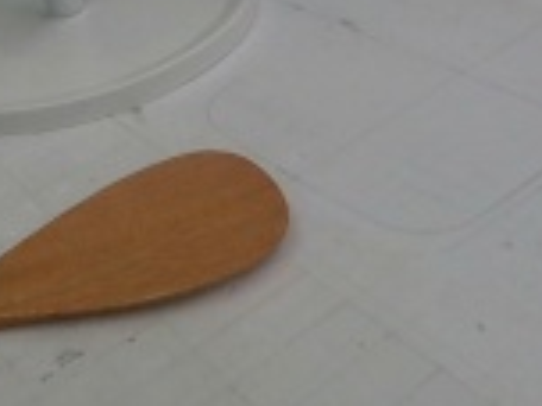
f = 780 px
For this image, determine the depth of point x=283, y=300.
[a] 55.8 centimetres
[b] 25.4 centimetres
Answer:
[b]
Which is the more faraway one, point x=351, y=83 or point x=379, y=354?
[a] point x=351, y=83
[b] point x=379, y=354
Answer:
[a]
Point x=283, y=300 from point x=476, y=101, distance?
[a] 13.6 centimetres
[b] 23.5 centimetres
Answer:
[a]
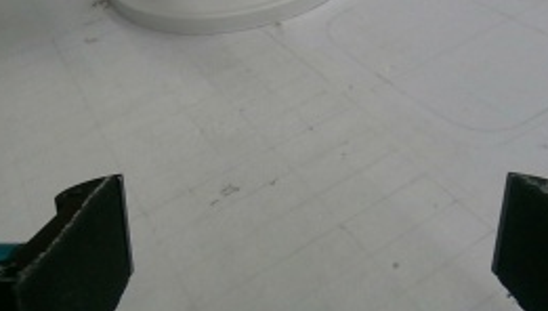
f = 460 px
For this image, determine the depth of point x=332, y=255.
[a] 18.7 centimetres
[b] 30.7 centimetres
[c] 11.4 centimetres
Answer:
[a]
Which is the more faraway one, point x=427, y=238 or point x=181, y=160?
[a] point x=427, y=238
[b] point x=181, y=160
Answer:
[b]
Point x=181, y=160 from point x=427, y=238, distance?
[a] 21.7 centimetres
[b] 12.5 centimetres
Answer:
[b]
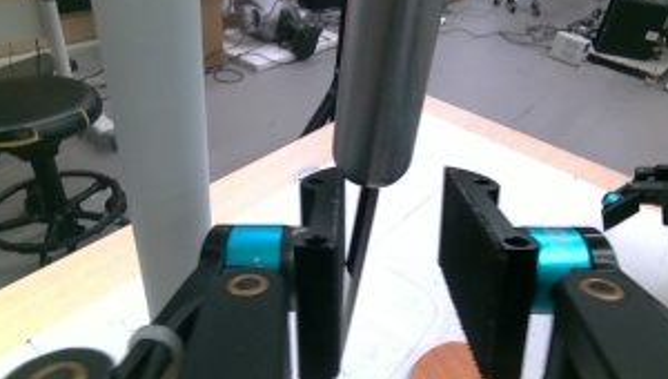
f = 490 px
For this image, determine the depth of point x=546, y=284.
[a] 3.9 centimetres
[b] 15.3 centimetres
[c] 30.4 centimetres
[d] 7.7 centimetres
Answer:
[d]
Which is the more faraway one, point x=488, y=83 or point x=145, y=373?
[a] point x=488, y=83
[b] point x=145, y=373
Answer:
[a]
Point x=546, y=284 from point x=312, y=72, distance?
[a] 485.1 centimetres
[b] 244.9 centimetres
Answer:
[b]
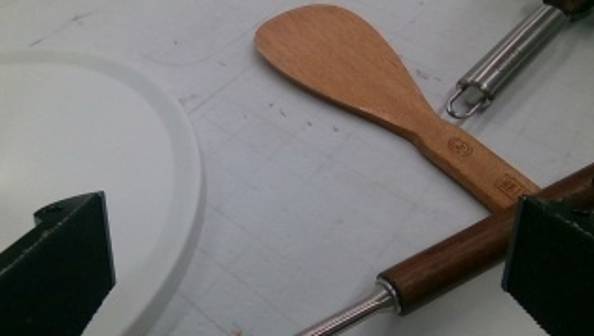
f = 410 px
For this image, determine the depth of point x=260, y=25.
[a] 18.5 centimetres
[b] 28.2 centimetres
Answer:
[b]
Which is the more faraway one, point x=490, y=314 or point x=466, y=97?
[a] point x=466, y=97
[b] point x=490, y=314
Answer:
[a]
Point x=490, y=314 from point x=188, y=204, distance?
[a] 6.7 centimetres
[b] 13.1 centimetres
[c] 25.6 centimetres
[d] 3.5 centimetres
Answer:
[b]
